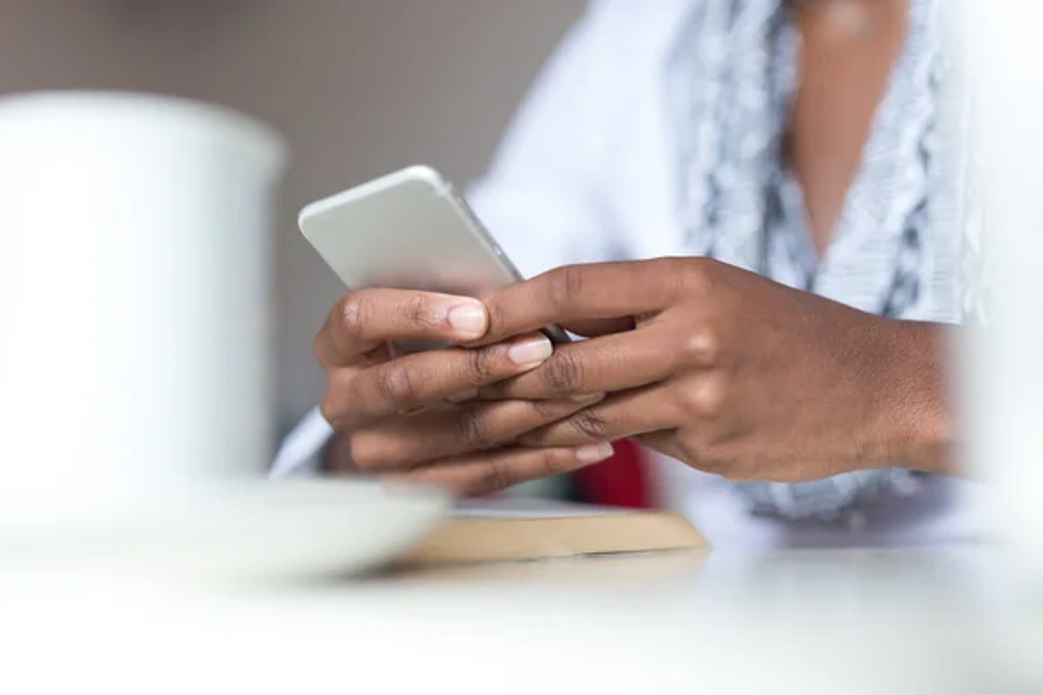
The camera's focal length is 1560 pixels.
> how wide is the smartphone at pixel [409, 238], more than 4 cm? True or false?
true
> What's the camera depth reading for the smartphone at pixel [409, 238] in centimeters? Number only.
66.6
